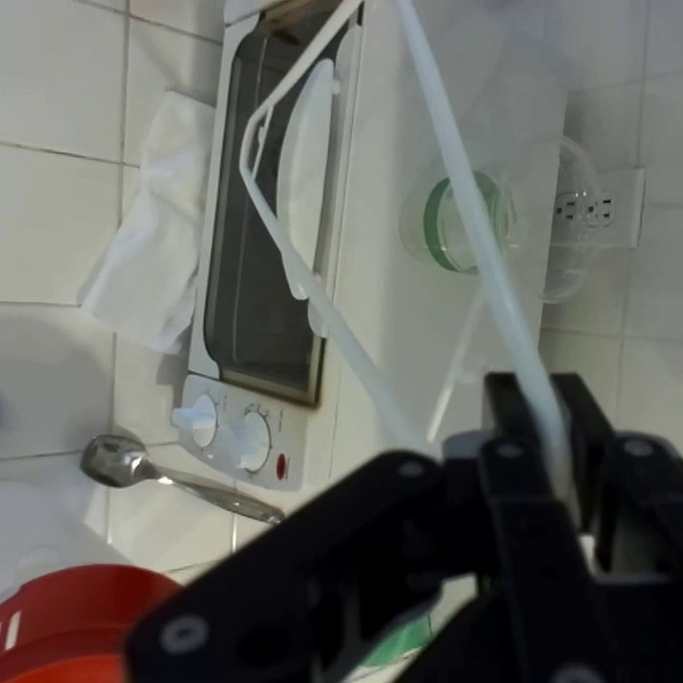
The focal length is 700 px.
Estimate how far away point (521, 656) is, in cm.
7.2
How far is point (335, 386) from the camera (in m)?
0.44
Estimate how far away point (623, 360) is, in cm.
61.6
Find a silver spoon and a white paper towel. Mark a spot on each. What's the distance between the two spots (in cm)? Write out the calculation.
Silver spoon: at (118, 463), depth ≈ 52.8 cm
White paper towel: at (138, 290), depth ≈ 53.9 cm
Offset across the image ≈ 13.2 cm
Depth offset = 53.9 − 52.8 = 1.1 cm
Straight-line distance = √(offset across the image² + depth offset²) = √(13.2² + 1.1²) = 13.2 cm
